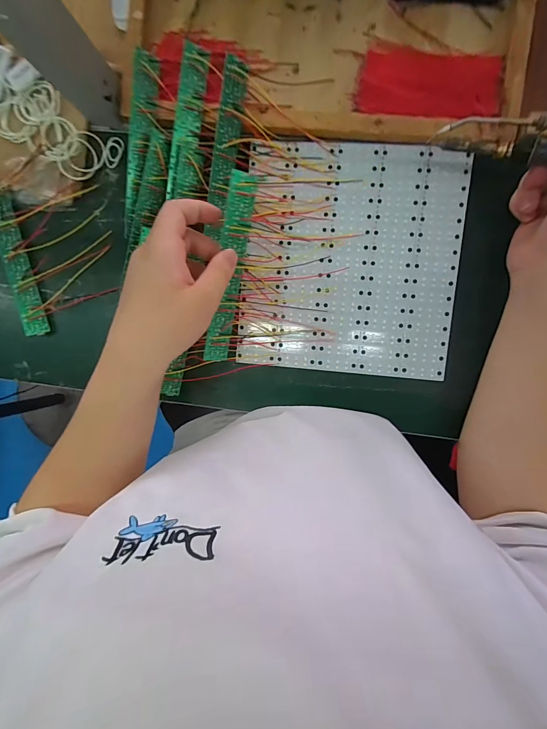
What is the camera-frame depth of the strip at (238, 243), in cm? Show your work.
Edge pixels: (246, 172), (213, 362)
True size across the view ≈ 18.2 cm
Size in pixels = √((246 - 213)² + (362 - 172)²) = 193 px
Focal length ≈ 350 px
Depth = focal length · true size / size in pixels = 350 · 18.2 / 193 = 33.0 cm
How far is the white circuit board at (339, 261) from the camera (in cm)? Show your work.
Edge pixels: (354, 142), (354, 373)
True size across the view ≈ 25.0 cm
Size in pixels = 373 - 142 = 231 px
Depth = focal length · true size / size in pixels = 350 · 25.0 / 231 = 37.9 cm
